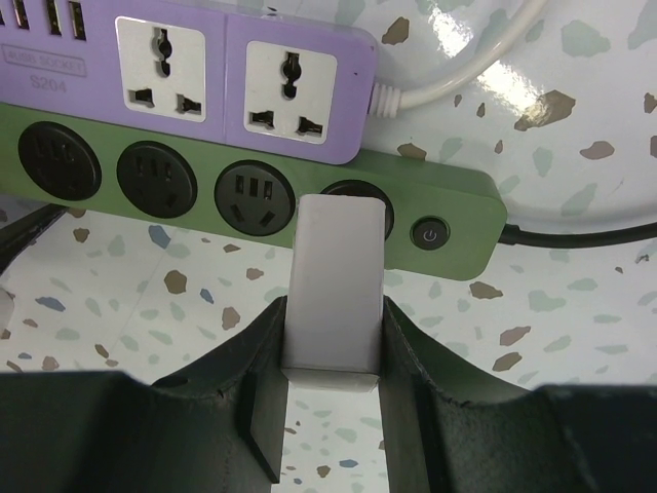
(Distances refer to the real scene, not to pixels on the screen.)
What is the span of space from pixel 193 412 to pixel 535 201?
0.196 metres

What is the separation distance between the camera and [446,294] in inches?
9.21

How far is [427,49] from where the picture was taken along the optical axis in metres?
0.168

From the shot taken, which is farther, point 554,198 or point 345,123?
point 554,198

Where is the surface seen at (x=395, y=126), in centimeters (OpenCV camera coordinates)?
(2.7, -5.8, 18.6)

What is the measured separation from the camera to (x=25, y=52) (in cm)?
15.5

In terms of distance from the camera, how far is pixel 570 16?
6.15 inches

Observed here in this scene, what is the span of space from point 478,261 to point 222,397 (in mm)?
154

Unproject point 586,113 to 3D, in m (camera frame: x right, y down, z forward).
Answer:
(0.109, -0.061, 0.174)

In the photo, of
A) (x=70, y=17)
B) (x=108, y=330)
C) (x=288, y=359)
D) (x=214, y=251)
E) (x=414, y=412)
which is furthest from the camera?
(x=108, y=330)

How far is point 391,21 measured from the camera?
0.536 ft

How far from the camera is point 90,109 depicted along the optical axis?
0.540 ft

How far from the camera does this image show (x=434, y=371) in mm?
79

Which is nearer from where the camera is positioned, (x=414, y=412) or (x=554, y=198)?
(x=414, y=412)

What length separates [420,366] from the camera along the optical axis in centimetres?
8.1

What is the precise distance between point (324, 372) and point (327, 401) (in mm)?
188

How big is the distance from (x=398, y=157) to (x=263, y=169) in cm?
6.4
